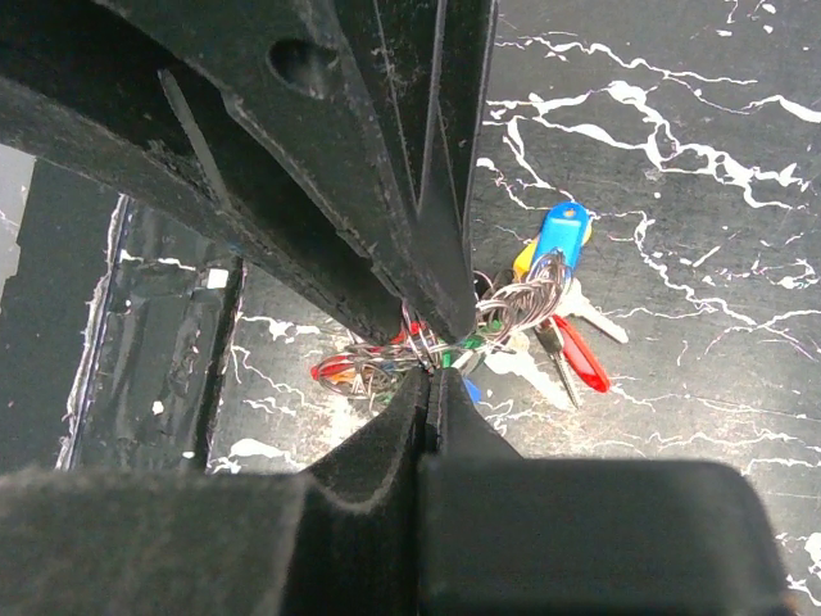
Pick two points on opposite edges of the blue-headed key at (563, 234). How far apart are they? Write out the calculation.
True size ≈ 2.1 cm
Edge pixels: (542, 229), (582, 240)
Size in pixels = √((582 − 542)² + (240 − 229)²) = 41 px
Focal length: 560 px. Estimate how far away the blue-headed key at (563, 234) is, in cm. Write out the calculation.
Distance from the camera = focal length × true size ÷ size in pixels = 560 × 2.1 ÷ 41 = 28.7 cm
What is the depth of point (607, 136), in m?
0.296
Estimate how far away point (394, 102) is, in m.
0.085
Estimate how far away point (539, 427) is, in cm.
28.4
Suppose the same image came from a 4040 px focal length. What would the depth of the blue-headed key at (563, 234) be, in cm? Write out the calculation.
Distance from the camera = focal length × true size ÷ size in pixels = 4040 × 2.1 ÷ 41 = 206.9 cm
